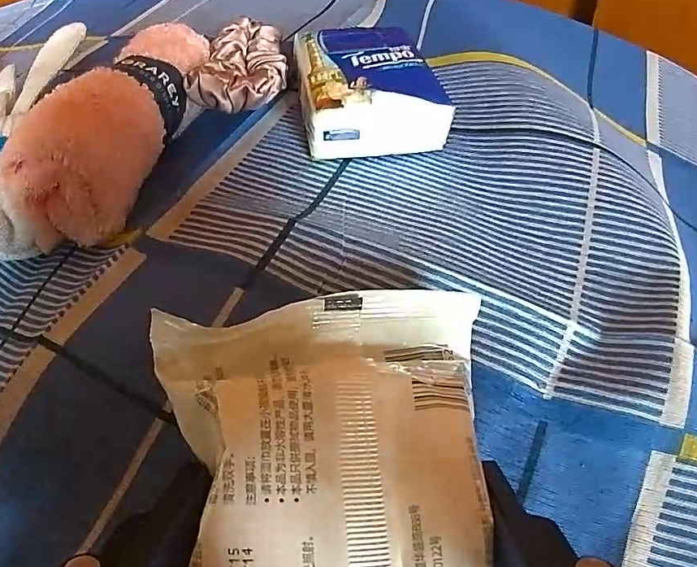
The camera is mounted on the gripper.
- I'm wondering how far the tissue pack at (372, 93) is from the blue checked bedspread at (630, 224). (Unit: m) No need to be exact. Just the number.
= 0.10
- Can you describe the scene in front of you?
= I'm looking at a bed or similar surface covered with a blue patterned cloth with stripes and crossing lines. A pale packet with printed Chinese text is close to me, between dark gripper fingers. Farther back are a fluffy pink item with a dark band, a shiny pink scrunchie and a blue and white Tempo pack.
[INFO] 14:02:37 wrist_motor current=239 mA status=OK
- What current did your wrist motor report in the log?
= 239 mA
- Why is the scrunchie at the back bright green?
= The scrunchie is actually a shiny pink, not green.
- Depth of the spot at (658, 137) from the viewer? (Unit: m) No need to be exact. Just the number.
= 0.21
